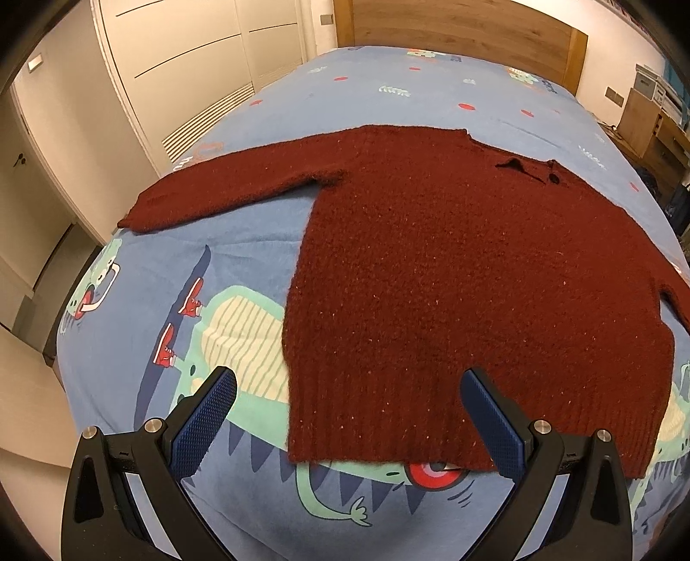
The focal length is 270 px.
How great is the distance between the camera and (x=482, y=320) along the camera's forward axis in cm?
19.1

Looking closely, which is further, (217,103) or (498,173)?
(217,103)

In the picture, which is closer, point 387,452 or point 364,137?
point 387,452

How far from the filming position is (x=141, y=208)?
0.34m

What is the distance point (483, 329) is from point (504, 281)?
5.4 cm

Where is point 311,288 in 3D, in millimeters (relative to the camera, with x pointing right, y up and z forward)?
(-29, 2, 219)

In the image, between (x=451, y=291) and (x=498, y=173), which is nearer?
(x=451, y=291)

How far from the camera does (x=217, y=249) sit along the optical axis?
0.904ft

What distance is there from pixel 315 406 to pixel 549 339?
19.7 cm

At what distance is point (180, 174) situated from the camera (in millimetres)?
372

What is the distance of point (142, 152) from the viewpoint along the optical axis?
1.972 ft

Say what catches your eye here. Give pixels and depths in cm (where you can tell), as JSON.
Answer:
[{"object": "wooden headboard", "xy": [456, 26]}, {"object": "ribbed hem", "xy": [388, 427], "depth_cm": 16.7}, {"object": "pale floor", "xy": [26, 409]}, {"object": "dark red knitted sweater", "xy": [453, 268], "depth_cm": 21.6}, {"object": "blue bed cover", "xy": [224, 255], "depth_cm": 26.9}]

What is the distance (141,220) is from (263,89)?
0.60 metres

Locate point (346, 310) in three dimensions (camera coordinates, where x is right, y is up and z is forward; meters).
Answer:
(0.000, -0.015, 0.209)

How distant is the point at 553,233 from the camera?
0.23m

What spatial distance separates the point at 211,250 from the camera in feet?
0.91

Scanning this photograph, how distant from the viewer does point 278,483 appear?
0.525 feet

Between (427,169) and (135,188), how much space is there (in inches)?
43.12
